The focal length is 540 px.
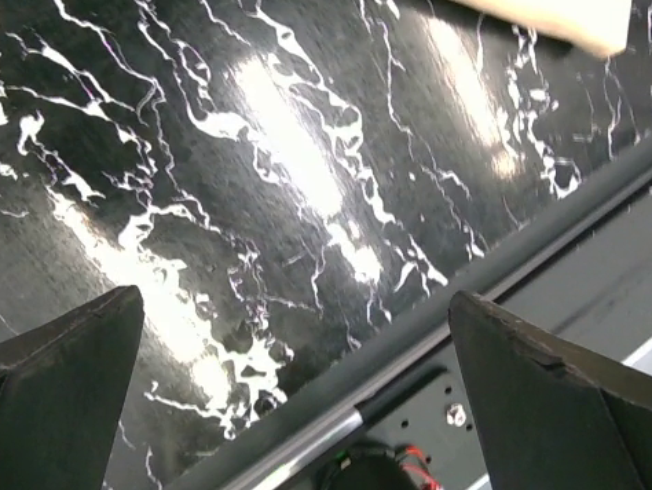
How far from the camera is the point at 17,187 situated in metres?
0.280

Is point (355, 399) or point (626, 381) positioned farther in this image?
point (355, 399)

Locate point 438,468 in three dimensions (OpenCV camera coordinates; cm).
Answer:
(8.6, 17.2, 41.8)

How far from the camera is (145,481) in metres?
0.343

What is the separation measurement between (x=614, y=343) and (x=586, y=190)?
0.134 m

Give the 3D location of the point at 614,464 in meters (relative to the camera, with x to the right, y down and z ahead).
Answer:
(0.041, 0.031, 0.078)

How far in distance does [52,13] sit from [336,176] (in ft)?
0.596

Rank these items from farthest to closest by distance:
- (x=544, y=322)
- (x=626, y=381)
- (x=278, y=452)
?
(x=544, y=322) > (x=278, y=452) > (x=626, y=381)

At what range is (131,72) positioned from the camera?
28.6 cm

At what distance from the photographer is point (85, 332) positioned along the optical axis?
10.6cm

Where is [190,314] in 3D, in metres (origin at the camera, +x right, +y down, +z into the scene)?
(-0.084, 0.043, 0.328)

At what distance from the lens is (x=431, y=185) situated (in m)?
0.365

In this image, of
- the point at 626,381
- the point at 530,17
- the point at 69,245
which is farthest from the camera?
the point at 530,17

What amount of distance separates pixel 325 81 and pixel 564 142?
0.189 metres

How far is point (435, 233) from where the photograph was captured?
374 millimetres

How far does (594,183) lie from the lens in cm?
41.4

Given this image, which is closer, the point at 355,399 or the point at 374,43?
the point at 374,43

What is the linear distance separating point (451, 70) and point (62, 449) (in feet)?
1.060

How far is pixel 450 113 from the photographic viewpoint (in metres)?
0.357

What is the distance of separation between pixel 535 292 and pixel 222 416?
0.812 ft

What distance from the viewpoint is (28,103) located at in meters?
0.273

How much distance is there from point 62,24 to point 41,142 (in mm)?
63
